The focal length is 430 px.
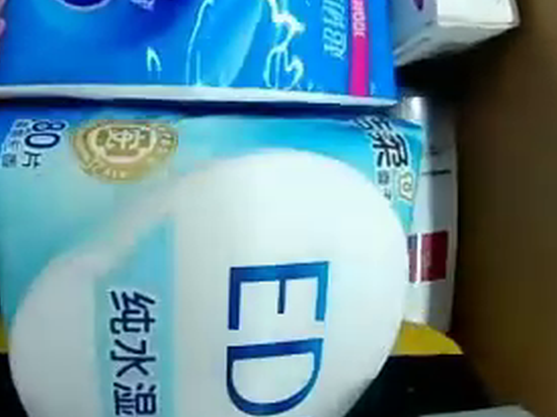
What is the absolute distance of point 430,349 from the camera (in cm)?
9.2

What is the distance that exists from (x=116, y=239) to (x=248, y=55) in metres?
0.045

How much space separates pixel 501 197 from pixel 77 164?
0.351ft

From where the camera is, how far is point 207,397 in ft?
0.230

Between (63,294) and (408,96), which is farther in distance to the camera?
(408,96)

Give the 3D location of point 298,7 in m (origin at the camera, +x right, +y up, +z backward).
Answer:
(0.006, 0.042, -0.083)

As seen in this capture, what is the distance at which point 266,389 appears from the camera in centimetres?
7.3

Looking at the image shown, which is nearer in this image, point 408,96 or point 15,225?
point 15,225

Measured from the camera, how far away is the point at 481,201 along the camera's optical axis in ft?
0.388

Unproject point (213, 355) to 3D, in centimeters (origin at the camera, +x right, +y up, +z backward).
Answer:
(-1.0, -2.5, -6.9)

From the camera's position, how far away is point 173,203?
6.5 centimetres

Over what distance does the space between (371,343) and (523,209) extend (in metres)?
0.058

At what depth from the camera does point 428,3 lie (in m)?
0.087

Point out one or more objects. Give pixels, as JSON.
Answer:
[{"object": "open brown cardboard shoe box", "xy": [551, 140]}]

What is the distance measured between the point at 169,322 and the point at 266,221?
0.074ft

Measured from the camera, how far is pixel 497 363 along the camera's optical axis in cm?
11.0

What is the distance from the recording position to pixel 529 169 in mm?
99
